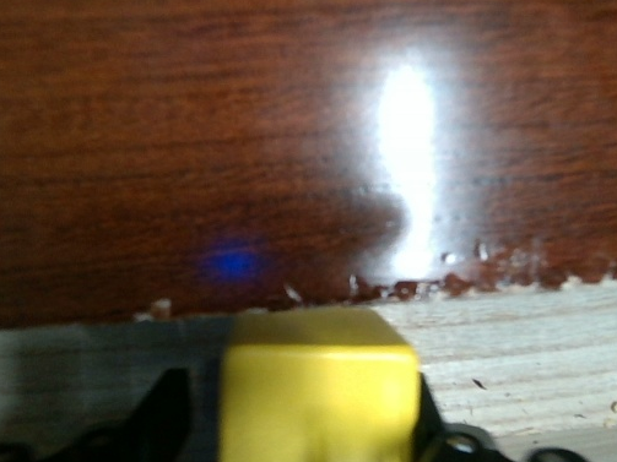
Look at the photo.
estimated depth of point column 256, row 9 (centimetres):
8
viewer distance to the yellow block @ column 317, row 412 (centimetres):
11
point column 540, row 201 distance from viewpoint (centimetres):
8
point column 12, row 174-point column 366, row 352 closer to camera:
point column 12, row 174
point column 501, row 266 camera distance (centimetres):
8
